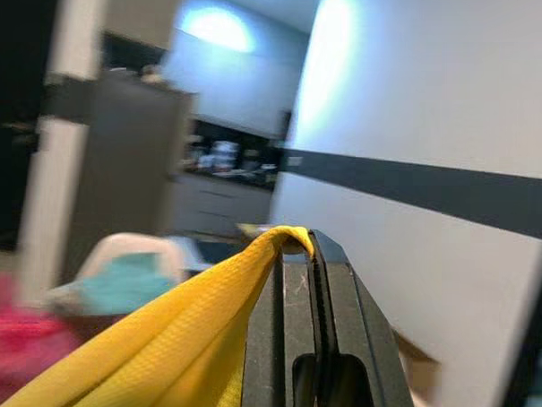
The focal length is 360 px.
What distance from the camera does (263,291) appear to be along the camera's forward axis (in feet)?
0.26

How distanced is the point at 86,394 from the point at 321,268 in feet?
0.23

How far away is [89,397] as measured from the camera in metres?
0.09

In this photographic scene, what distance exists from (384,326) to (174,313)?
0.06 metres

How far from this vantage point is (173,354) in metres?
0.09

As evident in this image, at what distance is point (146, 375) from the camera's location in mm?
92

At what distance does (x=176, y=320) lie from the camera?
0.316 feet

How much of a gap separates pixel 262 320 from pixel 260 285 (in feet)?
0.08

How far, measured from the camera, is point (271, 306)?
0.08 metres

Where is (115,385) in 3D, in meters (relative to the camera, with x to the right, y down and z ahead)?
(-0.039, 0.046, 0.092)

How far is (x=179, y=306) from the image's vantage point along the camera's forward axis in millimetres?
100

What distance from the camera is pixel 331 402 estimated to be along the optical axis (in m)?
0.07

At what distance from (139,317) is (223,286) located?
25mm

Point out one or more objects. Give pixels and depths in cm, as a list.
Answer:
- yellow garment [171,334]: 9.5 cm

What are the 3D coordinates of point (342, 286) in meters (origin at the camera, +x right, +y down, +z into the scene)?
(0.016, 0.018, 0.080)
